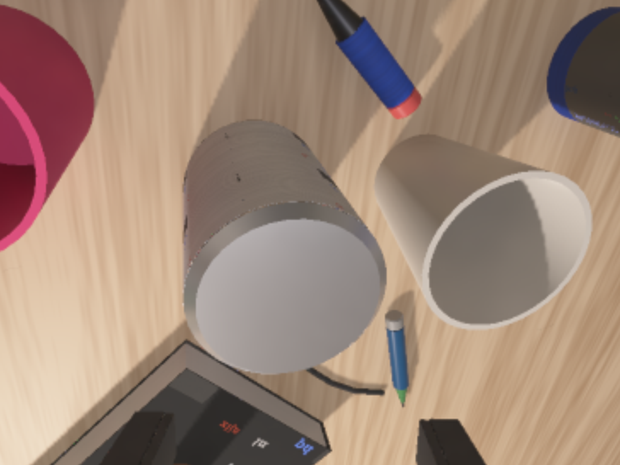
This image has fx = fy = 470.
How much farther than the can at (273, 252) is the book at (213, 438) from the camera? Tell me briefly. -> Depth-wise, the book at (213, 438) exceeds the can at (273, 252) by 6.0 inches.
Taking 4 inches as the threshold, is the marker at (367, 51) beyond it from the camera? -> Yes.
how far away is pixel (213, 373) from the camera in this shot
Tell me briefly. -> Pixel (213, 373) lies at roughly 11.7 inches from the camera.
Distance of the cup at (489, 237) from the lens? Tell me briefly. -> In this image, the depth of the cup at (489, 237) is roughly 10.1 inches.
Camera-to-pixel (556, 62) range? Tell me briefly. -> Pixel (556, 62) has a depth from the camera of 10.3 inches.
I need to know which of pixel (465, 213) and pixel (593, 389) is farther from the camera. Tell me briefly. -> Of the two, pixel (465, 213) and pixel (593, 389), the farther is pixel (593, 389).
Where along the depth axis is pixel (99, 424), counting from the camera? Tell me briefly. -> The depth of pixel (99, 424) is 12.2 inches.
